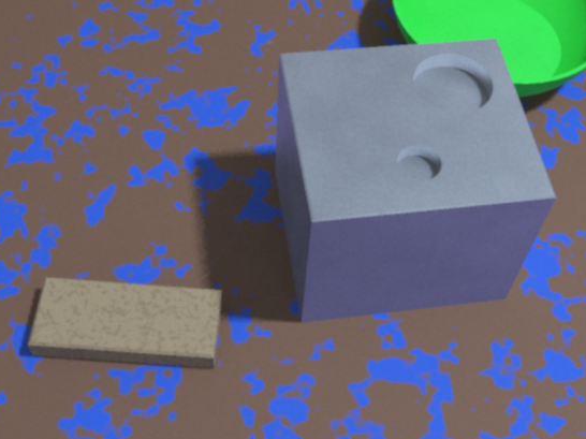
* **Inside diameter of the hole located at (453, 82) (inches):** 0.9
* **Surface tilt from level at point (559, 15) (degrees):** 50
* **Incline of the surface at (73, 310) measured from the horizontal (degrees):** 0
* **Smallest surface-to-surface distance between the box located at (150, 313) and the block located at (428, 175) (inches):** 0.9
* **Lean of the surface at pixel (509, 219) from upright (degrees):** 0
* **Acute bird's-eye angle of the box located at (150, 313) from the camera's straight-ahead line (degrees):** 90
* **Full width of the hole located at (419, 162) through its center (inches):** 0.5
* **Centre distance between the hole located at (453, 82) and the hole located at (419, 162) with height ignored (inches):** 1.2
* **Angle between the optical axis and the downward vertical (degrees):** 35
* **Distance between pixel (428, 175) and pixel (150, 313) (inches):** 3.5
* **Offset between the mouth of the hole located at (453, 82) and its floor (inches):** 0.2
